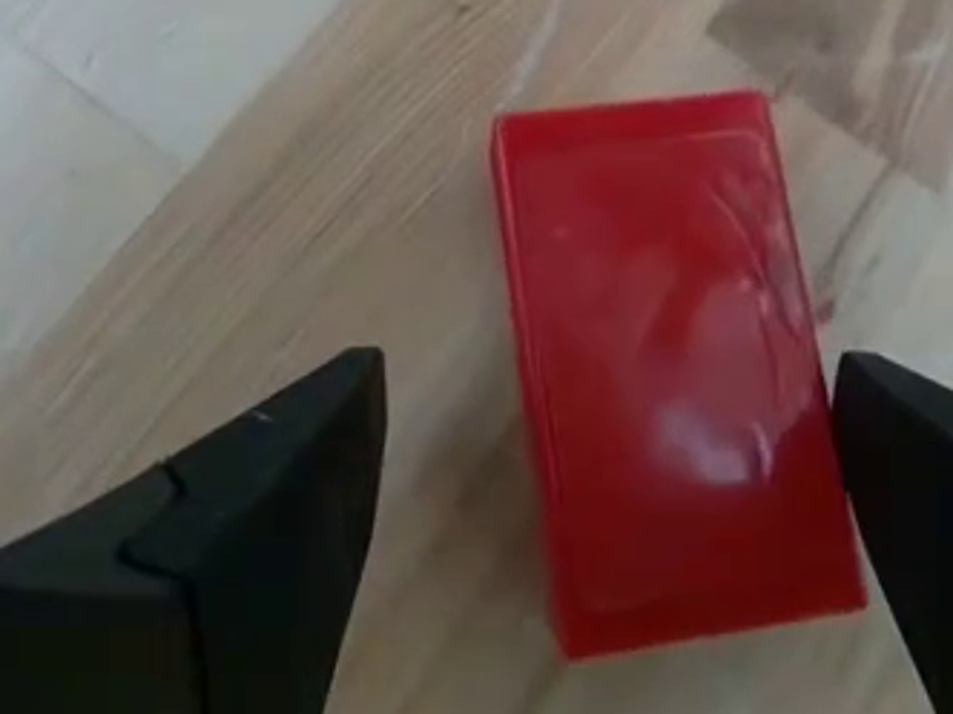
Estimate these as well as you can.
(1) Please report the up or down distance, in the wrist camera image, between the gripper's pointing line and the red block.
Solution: Up: 0.3 centimetres
